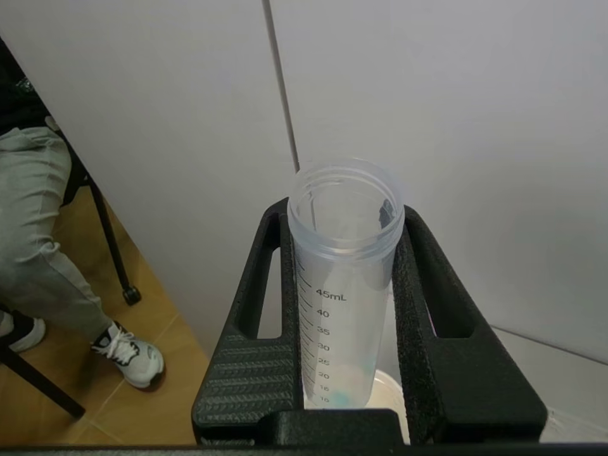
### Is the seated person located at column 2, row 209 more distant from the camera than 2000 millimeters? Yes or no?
No

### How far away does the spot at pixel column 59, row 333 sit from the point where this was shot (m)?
1.477 meters

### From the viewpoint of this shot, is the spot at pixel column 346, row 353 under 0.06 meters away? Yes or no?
No

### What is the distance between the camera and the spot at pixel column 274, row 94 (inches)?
13.9 inches

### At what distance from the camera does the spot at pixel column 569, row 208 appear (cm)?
28.9 centimeters

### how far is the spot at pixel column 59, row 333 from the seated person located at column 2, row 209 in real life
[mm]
690 millimeters

